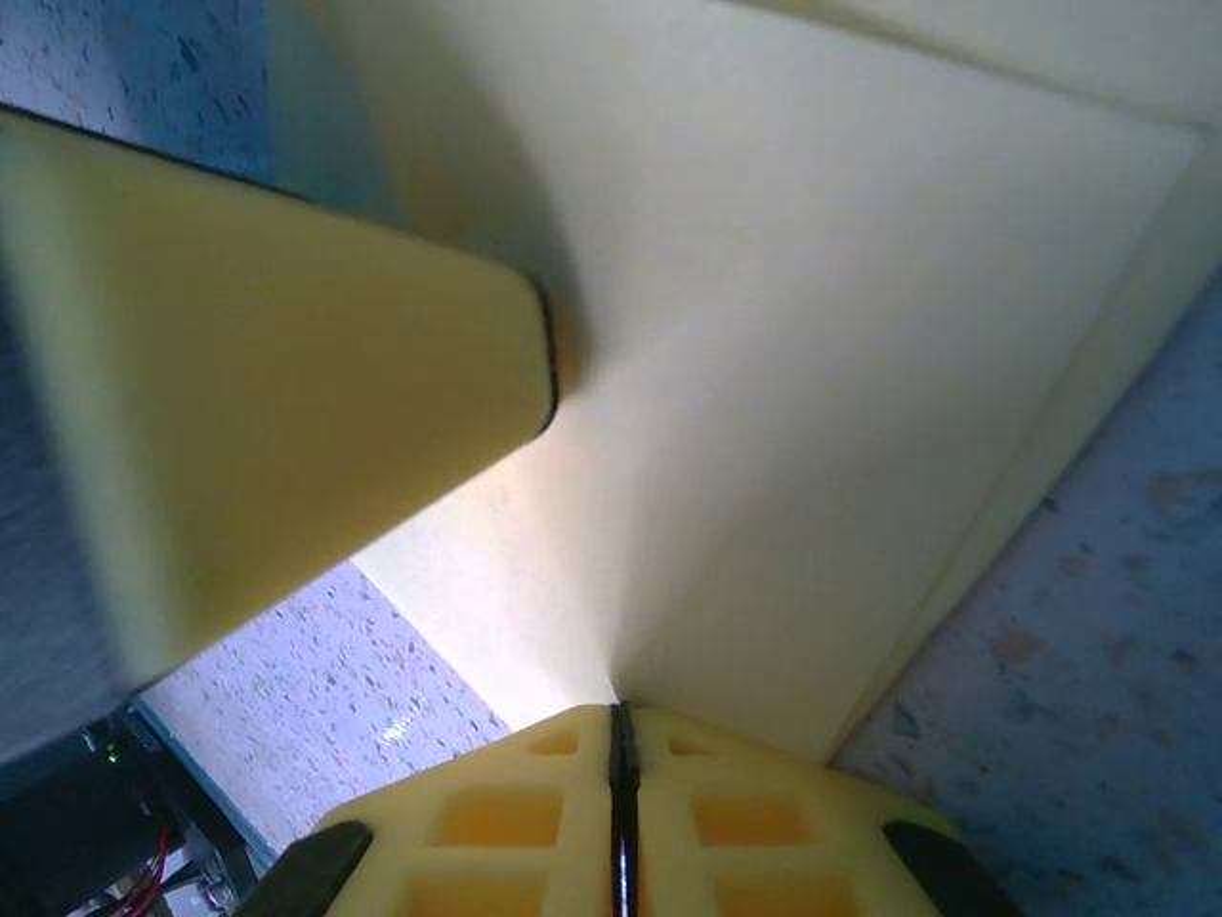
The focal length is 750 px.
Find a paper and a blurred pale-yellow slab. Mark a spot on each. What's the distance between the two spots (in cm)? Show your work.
Paper: pixel (820, 381), depth: about 5.9 cm
Blurred pale-yellow slab: pixel (247, 365), depth: about 4.9 cm
Offset across the image: about 4.1 cm
Depth offset = 5.9 - 4.9 = 1.0 cm
Total distance = sqrt(offset across the image^2 + depth offset^2) = sqrt(4.1^2 + 1.0^2) = 4.2 cm
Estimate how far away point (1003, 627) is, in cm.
5.6
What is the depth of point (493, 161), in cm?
7.3
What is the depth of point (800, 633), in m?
0.070
